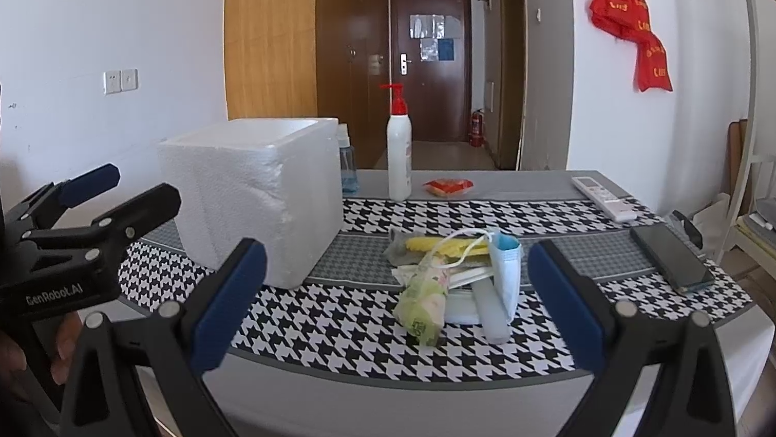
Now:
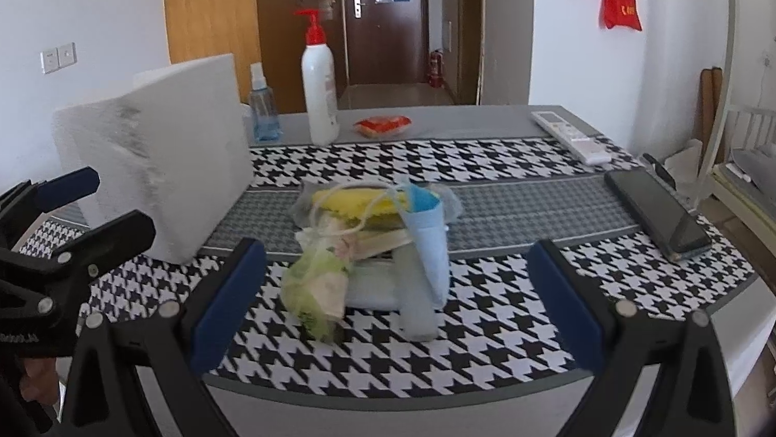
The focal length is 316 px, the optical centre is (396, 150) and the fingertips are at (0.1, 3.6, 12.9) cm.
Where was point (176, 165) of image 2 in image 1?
[299, 209]
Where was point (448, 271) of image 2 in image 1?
[517, 296]
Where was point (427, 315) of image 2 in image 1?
[502, 326]
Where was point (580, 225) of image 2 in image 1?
[609, 268]
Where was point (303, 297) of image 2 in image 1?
[417, 311]
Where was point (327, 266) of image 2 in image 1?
[433, 289]
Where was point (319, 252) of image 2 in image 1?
[426, 280]
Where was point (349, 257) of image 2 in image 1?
[446, 285]
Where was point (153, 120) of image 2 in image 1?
[289, 171]
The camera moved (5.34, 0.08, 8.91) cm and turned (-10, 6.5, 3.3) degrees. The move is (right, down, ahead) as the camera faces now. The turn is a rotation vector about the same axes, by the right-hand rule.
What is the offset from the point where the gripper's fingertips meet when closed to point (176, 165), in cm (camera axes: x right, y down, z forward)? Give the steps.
Match in image 1: (299, 209)
Lens distortion: too large to triangulate
Depth ~ 22.3 cm
Right of the camera ~ -18.9 cm
Down from the camera ~ 1.3 cm
From the fingertips = (right, down, depth) - fingertips = (-18.9, 1.3, 22.3) - (0.1, 3.6, 12.9) = (-19.0, -2.3, 9.4) cm
Would closing now pinch that exact spot? no
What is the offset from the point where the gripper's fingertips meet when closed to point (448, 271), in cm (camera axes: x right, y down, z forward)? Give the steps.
Match in image 1: (517, 296)
Lens distortion: too large to triangulate
Depth ~ 19.1 cm
Right of the camera ~ 3.3 cm
Down from the camera ~ 7.8 cm
From the fingertips = (right, down, depth) - fingertips = (3.3, 7.8, 19.1) - (0.1, 3.6, 12.9) = (3.2, 4.2, 6.2) cm
Would closing now pinch that exact spot? no
